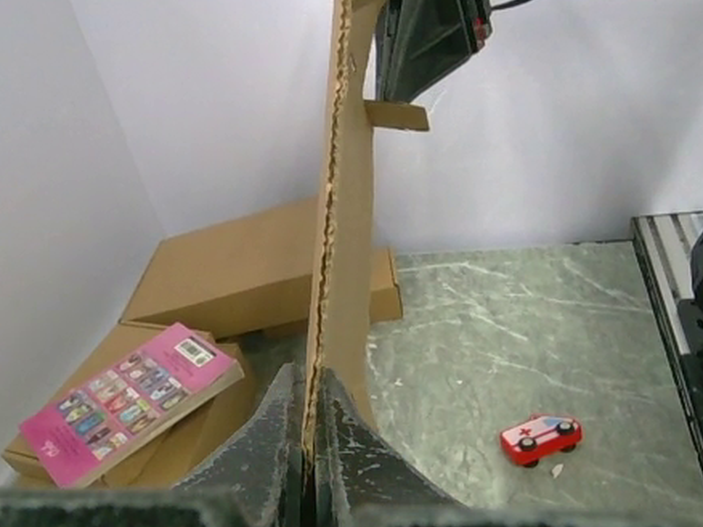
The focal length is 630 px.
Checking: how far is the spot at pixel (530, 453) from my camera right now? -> 22.6 inches, roughly.
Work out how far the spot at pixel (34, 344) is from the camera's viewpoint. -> 29.5 inches.
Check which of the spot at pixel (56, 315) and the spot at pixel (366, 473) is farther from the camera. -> Looks like the spot at pixel (56, 315).
